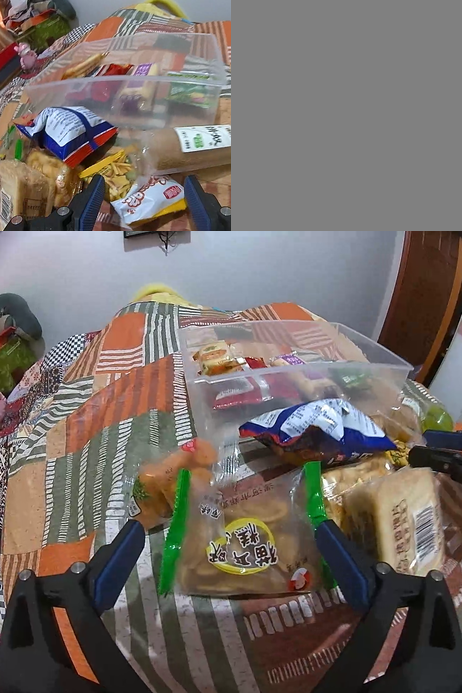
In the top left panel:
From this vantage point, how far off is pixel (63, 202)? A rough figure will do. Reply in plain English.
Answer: From the lens, pixel (63, 202) is about 5in away.
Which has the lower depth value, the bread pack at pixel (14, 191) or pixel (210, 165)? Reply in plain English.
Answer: Checking the bread pack at pixel (14, 191) against pixel (210, 165), the one with less depth is the bread pack at pixel (14, 191).
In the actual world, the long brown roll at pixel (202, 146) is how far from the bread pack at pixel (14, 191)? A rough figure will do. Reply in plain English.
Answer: A string stretched from the long brown roll at pixel (202, 146) to the bread pack at pixel (14, 191) would measure 6in.
